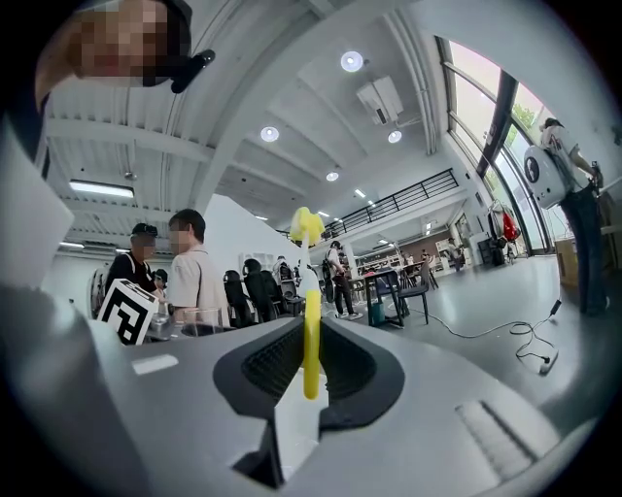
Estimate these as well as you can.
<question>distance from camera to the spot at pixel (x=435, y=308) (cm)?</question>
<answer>about 174 cm</answer>
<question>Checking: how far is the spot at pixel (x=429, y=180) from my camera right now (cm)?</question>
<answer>about 430 cm</answer>
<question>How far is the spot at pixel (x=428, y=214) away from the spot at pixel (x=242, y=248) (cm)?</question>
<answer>about 613 cm</answer>
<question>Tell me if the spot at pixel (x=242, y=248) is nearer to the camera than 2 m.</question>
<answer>nope</answer>
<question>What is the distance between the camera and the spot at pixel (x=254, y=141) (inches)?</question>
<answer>about 171 in</answer>
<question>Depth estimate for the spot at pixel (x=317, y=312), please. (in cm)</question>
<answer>about 11 cm</answer>
